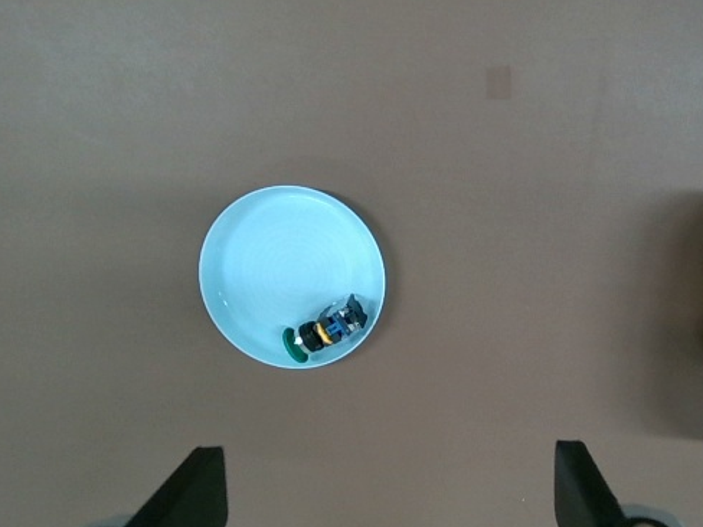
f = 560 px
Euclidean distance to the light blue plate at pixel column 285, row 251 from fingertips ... 41.9 cm
